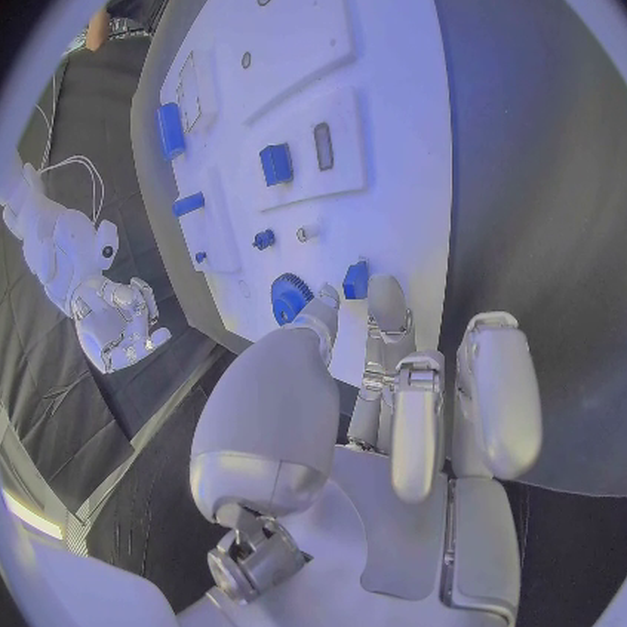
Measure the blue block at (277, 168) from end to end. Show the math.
Actual span: about 2.3 cm
Edges: (272, 146), (281, 182)
Span in the image = sqrt((281 - 272)^2 + (182 - 146)^2) = 37 px
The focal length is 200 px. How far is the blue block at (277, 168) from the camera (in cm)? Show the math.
Distance from the camera = focal length * actual span / span in the image = 200 * 2.3 / 37 = 12.4 cm
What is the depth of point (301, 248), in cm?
17.0
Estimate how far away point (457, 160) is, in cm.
8.4
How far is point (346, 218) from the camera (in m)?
0.13
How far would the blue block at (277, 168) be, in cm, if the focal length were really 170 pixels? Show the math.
Distance from the camera = focal length * actual span / span in the image = 170 * 2.3 / 37 = 10.6 cm
